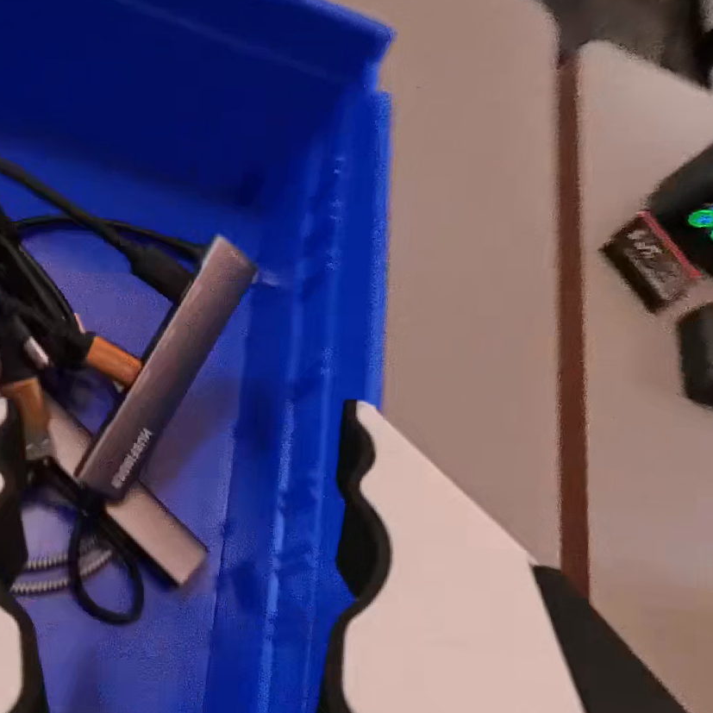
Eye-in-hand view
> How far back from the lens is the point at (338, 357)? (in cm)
The depth is 25.6 centimeters.
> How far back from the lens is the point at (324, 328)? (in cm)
The depth is 27.0 centimeters.
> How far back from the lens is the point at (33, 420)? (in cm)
The depth is 24.1 centimeters.
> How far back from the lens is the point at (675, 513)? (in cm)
The depth is 43.1 centimeters.
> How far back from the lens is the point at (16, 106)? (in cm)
The depth is 31.4 centimeters.
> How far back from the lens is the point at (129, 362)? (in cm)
The depth is 25.4 centimeters.
